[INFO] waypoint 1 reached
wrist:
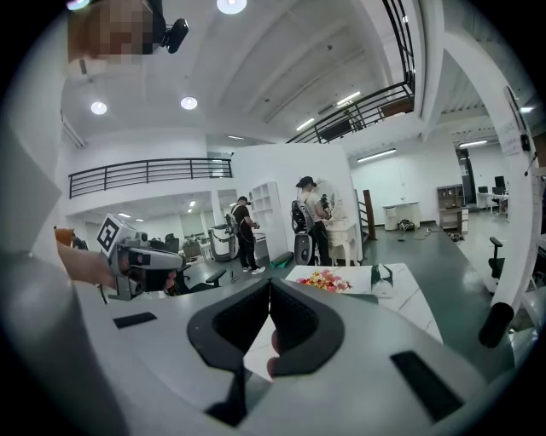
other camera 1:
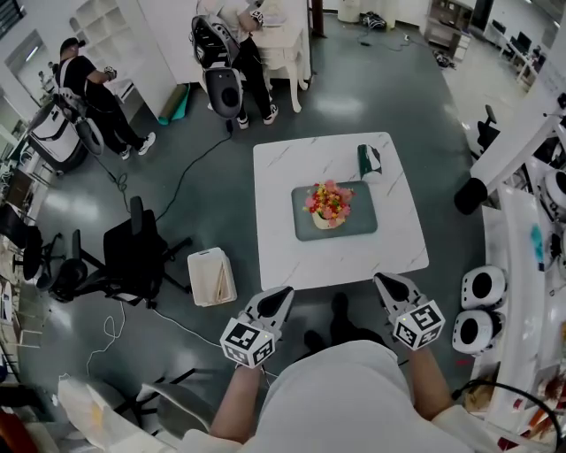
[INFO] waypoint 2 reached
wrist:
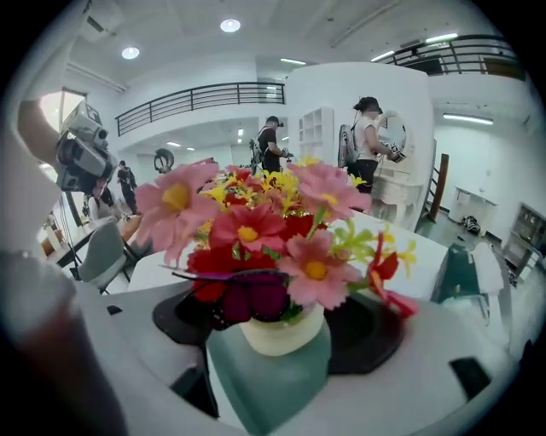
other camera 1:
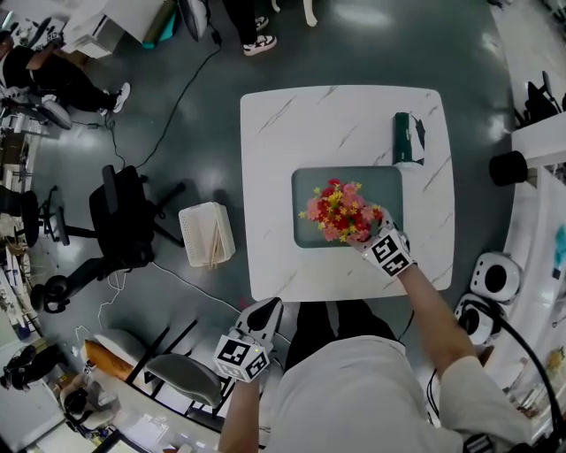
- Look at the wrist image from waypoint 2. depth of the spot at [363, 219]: 0.37 meters
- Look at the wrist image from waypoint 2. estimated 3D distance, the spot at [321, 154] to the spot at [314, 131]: 0.60 meters
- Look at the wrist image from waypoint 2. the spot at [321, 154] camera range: 2.25 meters
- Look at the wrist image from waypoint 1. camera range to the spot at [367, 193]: 2.83 meters
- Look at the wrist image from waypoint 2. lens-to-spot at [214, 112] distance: 3.13 meters
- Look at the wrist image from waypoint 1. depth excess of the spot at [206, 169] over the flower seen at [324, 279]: 3.95 meters
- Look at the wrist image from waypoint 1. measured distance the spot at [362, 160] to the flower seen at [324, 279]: 4.37 meters
